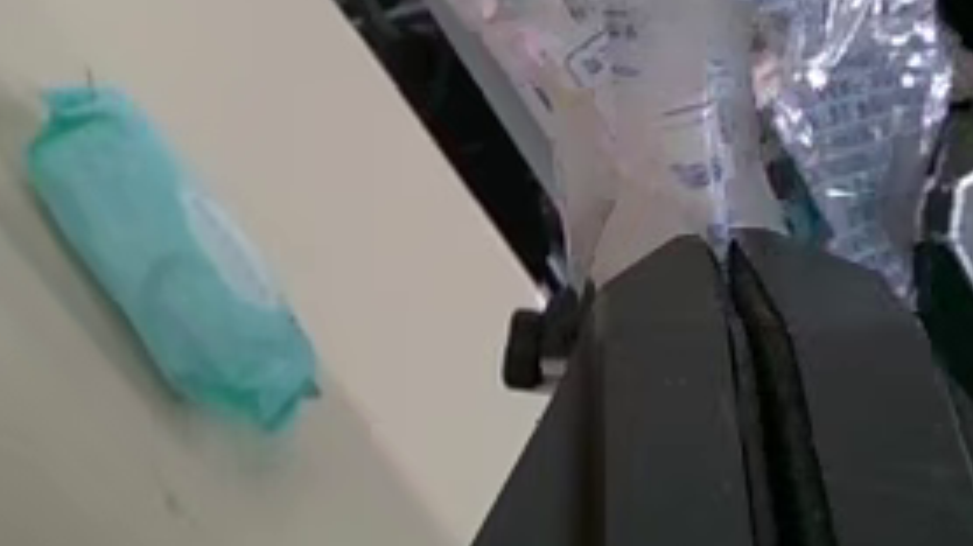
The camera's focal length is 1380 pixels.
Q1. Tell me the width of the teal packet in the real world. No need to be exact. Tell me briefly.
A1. That'd be about 33 millimetres.

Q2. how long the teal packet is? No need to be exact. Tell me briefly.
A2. 101 millimetres or so.

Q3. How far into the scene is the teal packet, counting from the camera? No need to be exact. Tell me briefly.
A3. 328 millimetres.

